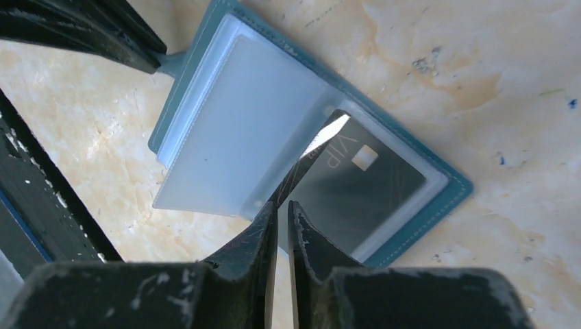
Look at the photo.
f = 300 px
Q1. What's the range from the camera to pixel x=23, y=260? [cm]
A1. 28.6 centimetres

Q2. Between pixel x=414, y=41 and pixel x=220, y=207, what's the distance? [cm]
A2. 14.3 centimetres

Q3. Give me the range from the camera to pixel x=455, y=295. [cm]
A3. 3.2 centimetres

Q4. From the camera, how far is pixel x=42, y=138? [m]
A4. 0.241 metres

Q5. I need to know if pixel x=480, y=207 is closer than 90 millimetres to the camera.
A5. No

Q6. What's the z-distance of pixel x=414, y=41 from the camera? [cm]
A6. 13.8 centimetres

